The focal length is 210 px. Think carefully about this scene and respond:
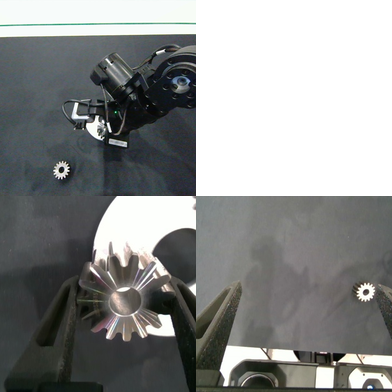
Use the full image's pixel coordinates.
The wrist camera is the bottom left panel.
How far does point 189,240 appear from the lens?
0.159 meters

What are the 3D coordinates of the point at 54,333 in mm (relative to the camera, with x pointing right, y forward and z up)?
(-18, 87, -16)

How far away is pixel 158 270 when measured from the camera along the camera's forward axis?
105 millimetres

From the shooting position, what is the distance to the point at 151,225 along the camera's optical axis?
5.98 inches

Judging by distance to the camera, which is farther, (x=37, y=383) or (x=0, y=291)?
(x=0, y=291)

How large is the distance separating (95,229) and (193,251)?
0.080 metres

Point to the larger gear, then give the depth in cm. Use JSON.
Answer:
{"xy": [123, 301], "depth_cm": 10.6}

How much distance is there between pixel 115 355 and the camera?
0.676ft

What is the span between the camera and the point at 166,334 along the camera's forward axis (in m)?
0.191

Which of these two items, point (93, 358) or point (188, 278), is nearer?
point (188, 278)

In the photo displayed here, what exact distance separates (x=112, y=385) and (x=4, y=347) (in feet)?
0.383

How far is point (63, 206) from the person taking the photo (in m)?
0.150

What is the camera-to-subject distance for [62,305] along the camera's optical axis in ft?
0.327

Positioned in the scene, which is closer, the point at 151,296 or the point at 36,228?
the point at 151,296

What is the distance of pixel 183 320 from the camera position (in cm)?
9.1

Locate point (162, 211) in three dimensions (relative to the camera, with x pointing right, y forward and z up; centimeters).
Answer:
(4.7, 14.8, 6.0)

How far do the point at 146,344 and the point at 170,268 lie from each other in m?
0.079

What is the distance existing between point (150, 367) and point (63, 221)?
0.542ft
